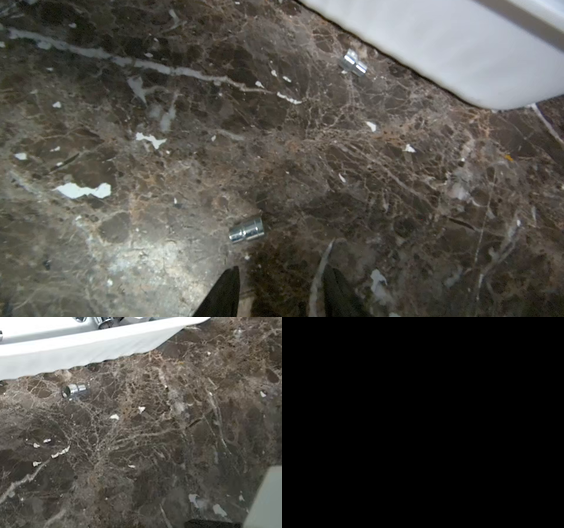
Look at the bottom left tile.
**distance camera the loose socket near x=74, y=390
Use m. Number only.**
0.237

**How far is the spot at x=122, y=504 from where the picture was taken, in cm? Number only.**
23.0

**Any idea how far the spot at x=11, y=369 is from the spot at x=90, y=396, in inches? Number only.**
3.2

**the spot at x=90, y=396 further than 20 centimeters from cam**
Yes

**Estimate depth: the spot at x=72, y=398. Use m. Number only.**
0.235

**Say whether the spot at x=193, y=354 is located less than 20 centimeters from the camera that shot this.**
No

